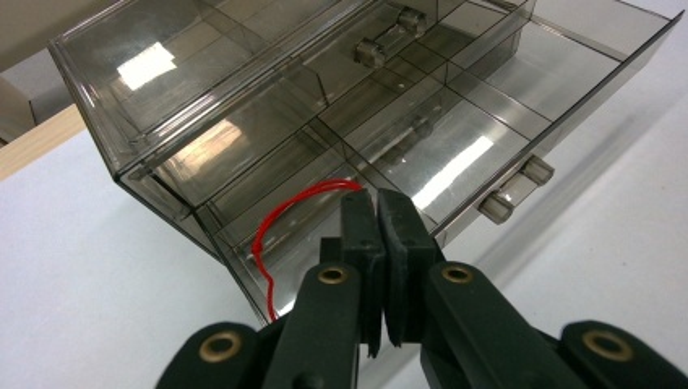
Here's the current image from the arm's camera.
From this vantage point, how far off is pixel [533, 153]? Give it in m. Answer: 0.143
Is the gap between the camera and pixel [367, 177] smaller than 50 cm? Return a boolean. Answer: True
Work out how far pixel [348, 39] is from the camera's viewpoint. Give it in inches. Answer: 5.7
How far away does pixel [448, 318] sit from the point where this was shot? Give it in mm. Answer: 61
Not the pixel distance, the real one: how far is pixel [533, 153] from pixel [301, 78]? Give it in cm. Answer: 9.9
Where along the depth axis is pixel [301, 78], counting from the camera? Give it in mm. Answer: 140
